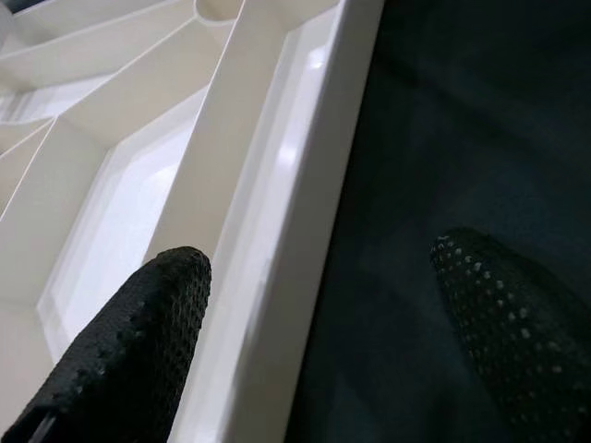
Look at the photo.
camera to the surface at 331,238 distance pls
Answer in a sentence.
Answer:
As far as I can tell, the surface at 331,238 is 137 mm from the camera.
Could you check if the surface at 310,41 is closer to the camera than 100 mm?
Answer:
No.
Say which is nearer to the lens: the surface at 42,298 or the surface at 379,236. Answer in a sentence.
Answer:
Weighing the surface at 42,298 against the surface at 379,236 for camera distance, the nearer is the surface at 379,236.
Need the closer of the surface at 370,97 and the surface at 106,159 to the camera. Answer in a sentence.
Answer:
Out of the surface at 370,97 and the surface at 106,159, closest to the camera is the surface at 370,97.
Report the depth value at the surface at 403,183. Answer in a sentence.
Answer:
The estimated depth of the surface at 403,183 from the camera is 133 mm.
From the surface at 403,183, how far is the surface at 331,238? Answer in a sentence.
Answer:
The 3D distance between the surface at 403,183 and the surface at 331,238 comes to 32 mm.
